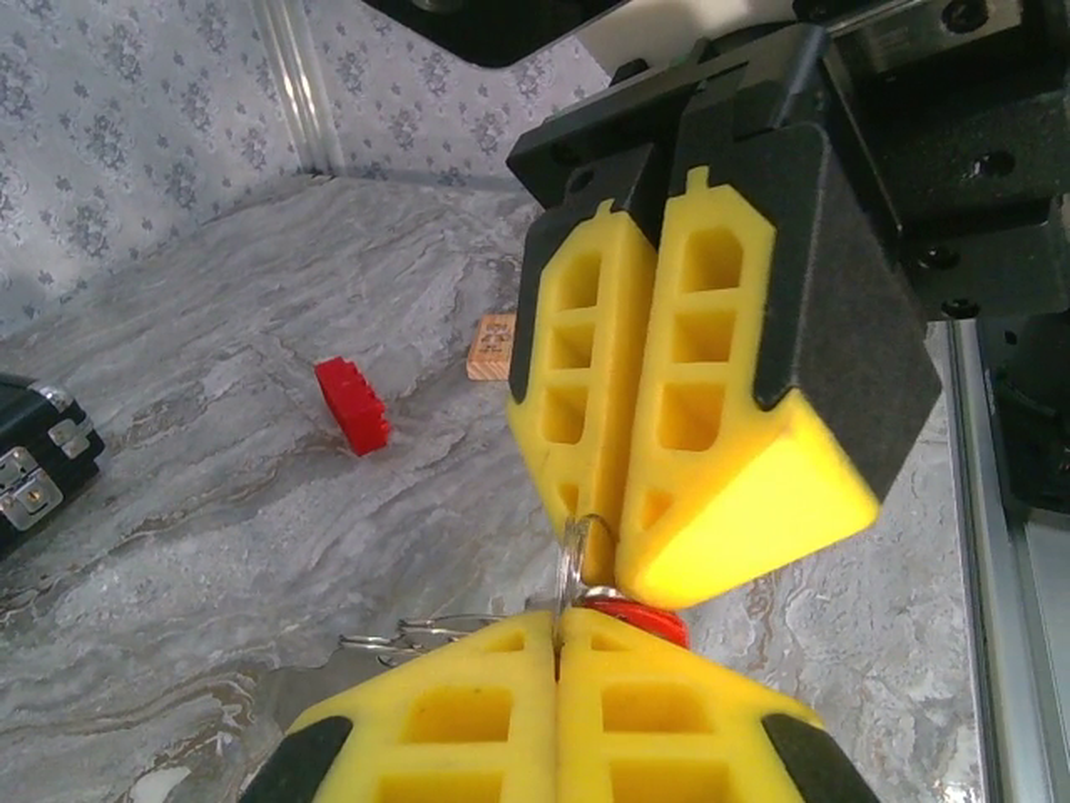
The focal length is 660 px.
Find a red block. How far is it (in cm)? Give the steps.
Position in the image: (358, 410)
Opposite edges: (333, 415), (374, 392)
Size in the image = √((374 − 333)² + (415 − 392)²) = 47 px
Physical size ≈ 2.7 cm
Distance from the camera = focal length × physical size / size in the image = 660 × 2.7 / 47 = 37.9 cm
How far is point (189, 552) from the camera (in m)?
0.34
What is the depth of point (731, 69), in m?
0.10
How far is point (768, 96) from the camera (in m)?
0.09
